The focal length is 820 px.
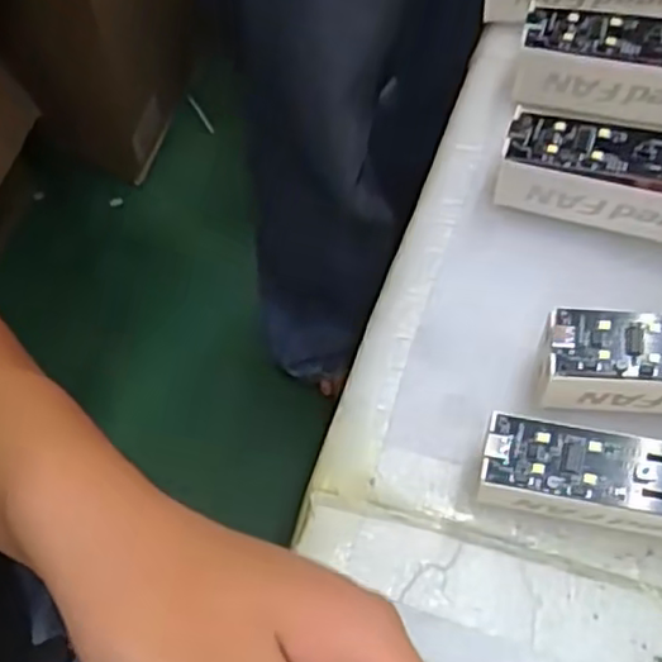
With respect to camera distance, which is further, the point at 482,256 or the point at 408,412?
the point at 482,256

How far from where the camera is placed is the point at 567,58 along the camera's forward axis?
1.112 ft

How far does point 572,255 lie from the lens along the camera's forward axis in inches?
12.92

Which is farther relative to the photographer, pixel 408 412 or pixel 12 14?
pixel 12 14

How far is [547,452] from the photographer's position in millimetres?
257

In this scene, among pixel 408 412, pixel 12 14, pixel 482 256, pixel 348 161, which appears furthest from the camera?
pixel 12 14

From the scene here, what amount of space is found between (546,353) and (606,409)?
0.03 meters

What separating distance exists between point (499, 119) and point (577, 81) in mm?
33

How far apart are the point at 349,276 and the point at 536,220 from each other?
58.4 cm

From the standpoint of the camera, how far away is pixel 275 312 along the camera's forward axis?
1046 mm

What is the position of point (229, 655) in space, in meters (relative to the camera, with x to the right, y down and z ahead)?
(-0.023, 0.075, 0.179)

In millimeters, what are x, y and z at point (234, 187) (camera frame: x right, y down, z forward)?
(-120, -170, 1069)

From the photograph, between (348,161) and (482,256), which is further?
(348,161)

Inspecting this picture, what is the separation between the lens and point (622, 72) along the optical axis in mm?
337

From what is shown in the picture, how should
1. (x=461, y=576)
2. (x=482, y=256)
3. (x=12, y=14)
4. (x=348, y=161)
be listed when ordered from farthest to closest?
1. (x=12, y=14)
2. (x=348, y=161)
3. (x=482, y=256)
4. (x=461, y=576)

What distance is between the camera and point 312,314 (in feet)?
3.30

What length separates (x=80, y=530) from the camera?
209mm

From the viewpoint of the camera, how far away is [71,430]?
0.25 m

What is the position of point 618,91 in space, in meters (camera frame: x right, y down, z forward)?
(0.114, -0.091, 0.343)

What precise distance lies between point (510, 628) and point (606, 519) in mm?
48

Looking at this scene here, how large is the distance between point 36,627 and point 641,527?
311 millimetres

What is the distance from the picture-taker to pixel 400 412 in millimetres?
299
